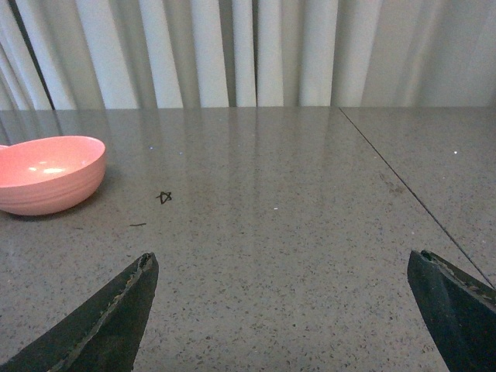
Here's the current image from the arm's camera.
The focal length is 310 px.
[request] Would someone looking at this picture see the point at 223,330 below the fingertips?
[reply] Yes.
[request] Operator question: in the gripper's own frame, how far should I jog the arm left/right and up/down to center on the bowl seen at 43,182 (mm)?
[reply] You'd move 206mm to the left and 72mm down.
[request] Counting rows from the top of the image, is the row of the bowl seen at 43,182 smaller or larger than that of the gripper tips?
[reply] The row number is smaller for the bowl seen at 43,182.
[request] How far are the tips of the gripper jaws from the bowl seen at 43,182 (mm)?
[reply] About 284mm from the bowl seen at 43,182.
